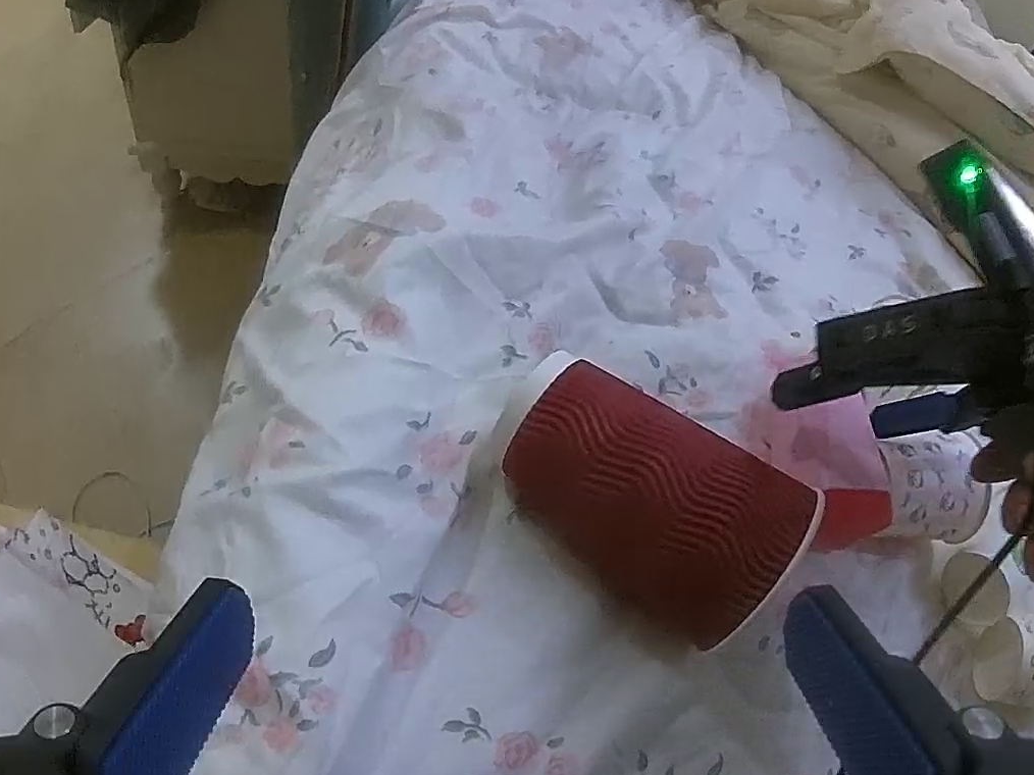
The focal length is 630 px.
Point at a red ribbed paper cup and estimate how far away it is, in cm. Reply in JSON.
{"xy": [685, 524], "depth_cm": 22.5}
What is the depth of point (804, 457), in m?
0.286
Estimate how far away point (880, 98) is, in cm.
51.2
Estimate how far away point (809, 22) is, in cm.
55.1
